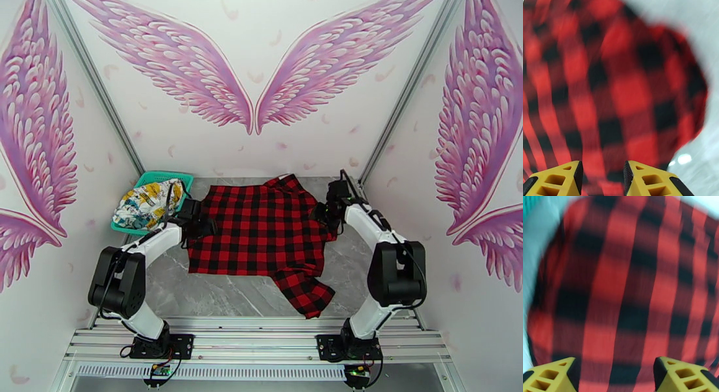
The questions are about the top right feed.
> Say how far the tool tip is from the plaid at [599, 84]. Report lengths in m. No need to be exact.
0.12
